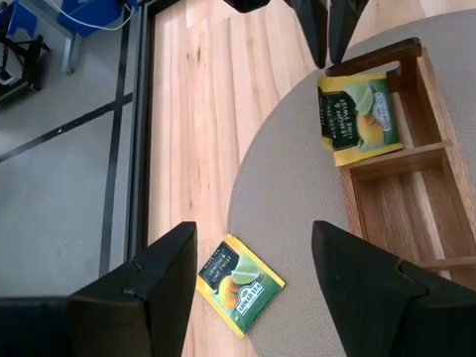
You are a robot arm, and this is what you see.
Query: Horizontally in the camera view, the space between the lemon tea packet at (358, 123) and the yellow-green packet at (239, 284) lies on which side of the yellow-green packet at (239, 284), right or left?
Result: right
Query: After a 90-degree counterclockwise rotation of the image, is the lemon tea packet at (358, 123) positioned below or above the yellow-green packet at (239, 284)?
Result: above
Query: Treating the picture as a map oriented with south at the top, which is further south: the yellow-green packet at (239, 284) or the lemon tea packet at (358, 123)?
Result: the lemon tea packet
